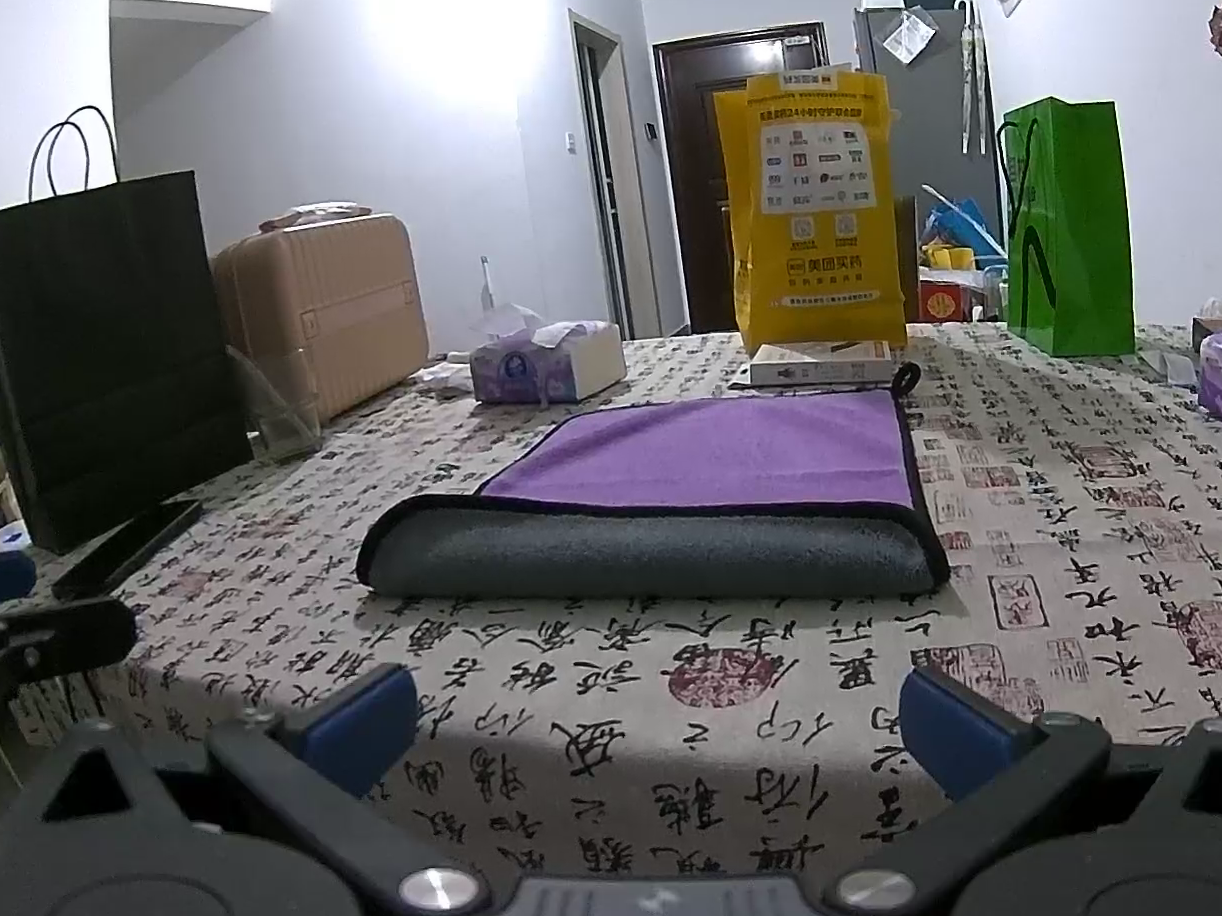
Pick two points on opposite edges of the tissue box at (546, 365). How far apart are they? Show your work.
Actual size ~ 15.9 cm
Edges: (472, 377), (622, 354)
Size in the image = sqrt((622 - 472)**2 + (377 - 354)**2) = 152 px
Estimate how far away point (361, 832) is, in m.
0.06
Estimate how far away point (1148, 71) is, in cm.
103.8
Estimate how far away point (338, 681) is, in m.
0.30
